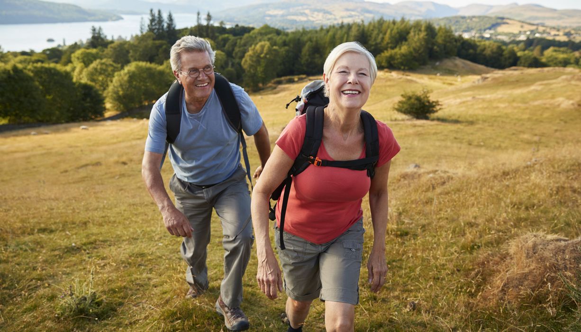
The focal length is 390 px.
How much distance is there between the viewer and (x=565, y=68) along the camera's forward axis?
5900 cm

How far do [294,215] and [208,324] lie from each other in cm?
186

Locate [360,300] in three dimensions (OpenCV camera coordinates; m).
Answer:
(0.86, 1.64, 4.70)

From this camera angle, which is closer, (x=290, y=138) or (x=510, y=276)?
(x=290, y=138)

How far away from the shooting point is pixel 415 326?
4051 mm

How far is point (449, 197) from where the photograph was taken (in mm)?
8062

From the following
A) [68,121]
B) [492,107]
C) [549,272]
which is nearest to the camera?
[549,272]

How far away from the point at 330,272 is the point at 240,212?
1462 mm

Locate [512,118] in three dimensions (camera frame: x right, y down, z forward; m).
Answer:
(17.32, -3.72, 30.05)

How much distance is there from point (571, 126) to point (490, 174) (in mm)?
22538

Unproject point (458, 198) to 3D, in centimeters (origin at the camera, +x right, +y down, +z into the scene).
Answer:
(346, 66, 790)

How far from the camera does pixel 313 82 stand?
12.1 feet

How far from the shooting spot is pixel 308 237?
3195 mm

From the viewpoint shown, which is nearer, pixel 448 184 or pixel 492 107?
pixel 448 184

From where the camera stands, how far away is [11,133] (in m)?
45.8

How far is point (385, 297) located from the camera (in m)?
4.77

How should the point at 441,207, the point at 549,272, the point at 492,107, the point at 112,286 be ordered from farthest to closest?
the point at 492,107 > the point at 441,207 > the point at 112,286 > the point at 549,272

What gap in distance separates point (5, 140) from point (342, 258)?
47.2 m

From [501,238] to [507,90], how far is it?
44.7m

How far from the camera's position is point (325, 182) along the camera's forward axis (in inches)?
113

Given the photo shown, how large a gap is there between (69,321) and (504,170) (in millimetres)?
9827

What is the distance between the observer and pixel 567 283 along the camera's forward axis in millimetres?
3500

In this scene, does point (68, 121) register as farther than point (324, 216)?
Yes
